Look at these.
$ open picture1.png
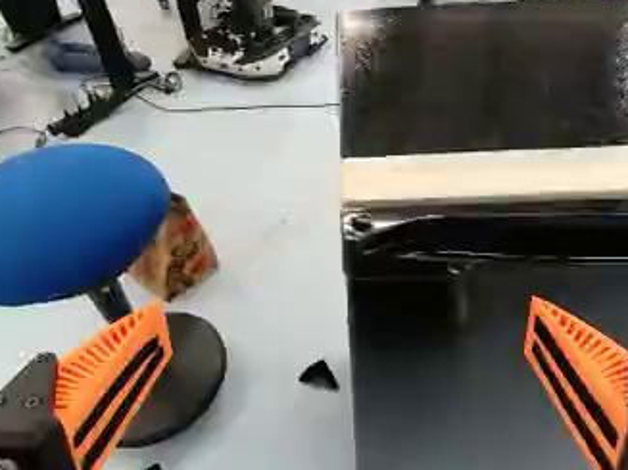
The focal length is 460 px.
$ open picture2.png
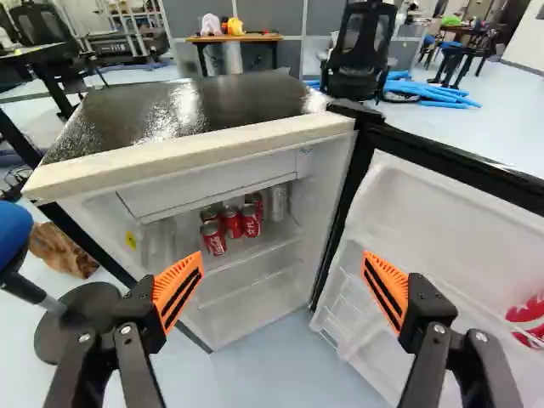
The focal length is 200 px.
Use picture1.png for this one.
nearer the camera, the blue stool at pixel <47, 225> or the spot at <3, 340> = the blue stool at pixel <47, 225>
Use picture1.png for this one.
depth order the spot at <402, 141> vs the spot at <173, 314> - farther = the spot at <173, 314>
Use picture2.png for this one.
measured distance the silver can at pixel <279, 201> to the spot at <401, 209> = 37 centimetres
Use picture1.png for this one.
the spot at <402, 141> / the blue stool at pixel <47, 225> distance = 49 centimetres
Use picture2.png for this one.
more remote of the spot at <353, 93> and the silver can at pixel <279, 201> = the spot at <353, 93>
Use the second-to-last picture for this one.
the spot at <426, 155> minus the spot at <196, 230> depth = -84 centimetres
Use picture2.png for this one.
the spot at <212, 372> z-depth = 70 centimetres
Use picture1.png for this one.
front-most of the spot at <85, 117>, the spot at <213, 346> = the spot at <213, 346>
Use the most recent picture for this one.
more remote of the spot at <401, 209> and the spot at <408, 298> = the spot at <401, 209>
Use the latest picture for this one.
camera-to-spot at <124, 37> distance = 364 centimetres
